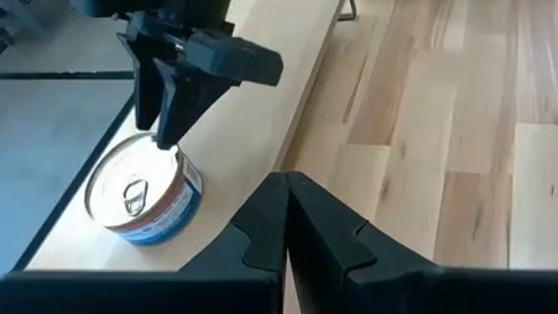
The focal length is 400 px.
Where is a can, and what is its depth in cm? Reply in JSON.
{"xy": [144, 190], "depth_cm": 29.9}
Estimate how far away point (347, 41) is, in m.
0.446
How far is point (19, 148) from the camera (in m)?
2.310
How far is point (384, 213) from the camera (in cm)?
30.0
